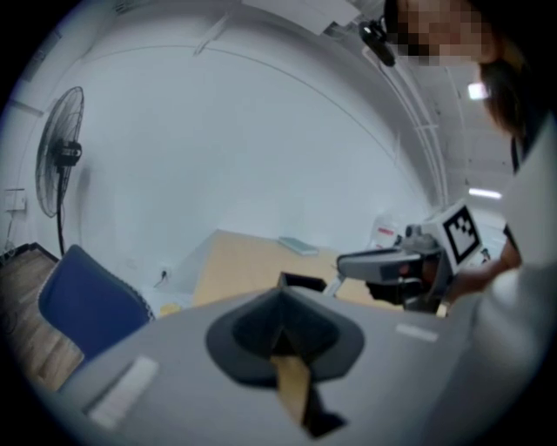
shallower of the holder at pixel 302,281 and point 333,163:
holder at pixel 302,281
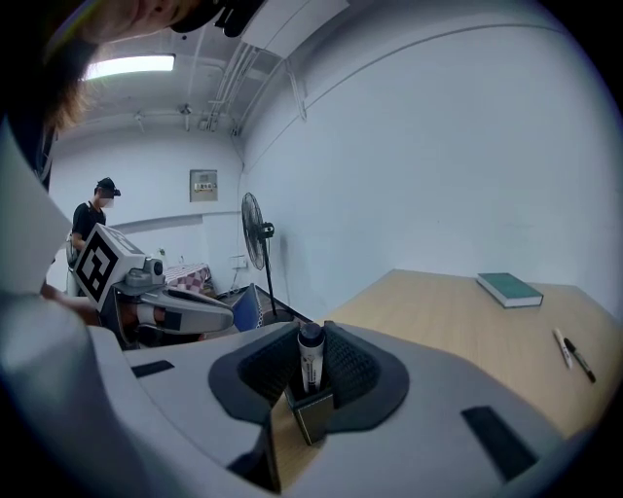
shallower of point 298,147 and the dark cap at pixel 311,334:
dark cap at pixel 311,334
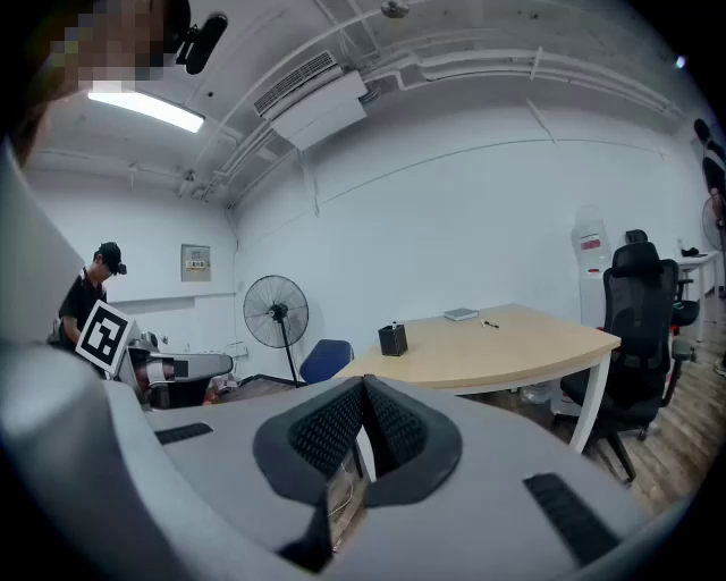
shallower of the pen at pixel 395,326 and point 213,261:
pen at pixel 395,326
